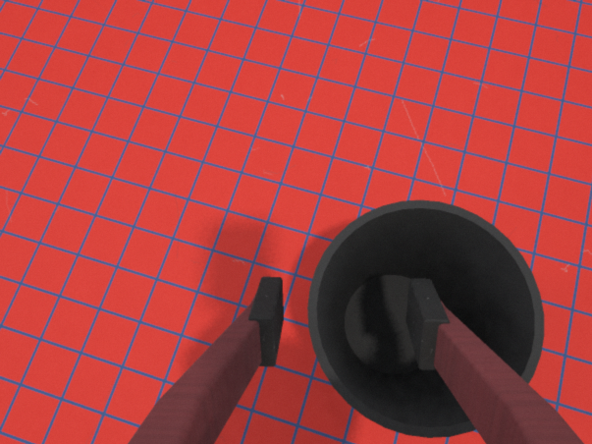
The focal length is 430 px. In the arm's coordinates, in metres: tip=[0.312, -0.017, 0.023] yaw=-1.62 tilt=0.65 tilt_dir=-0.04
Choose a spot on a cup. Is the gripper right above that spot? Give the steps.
Cup: at (376, 306)
Spot straight below the gripper: (341, 309)
Offset right in the picture: about 0.018 m
Offset up in the picture: about 0.003 m
Picture right, in the arm's axes = (cos(yaw), sin(yaw)) = (cos(-1.62), sin(-1.62)) = (-0.049, -0.999)
Picture up, in the arm's axes = (-sin(yaw), cos(yaw)) = (0.999, -0.049)
Move = offset right * picture right + offset up * picture up = 0.018 * (-0.049, -0.999) + 0.003 * (0.999, -0.049) = (0.002, -0.018) m
New position = tip + move = (0.312, -0.017) + (0.002, -0.018) = (0.314, -0.035) m
Length of the move = sqrt(0.002^2 + (-0.018)^2) = 0.018 m
Lined up (within 0.02 m)? 0.018 < 0.02, so yes
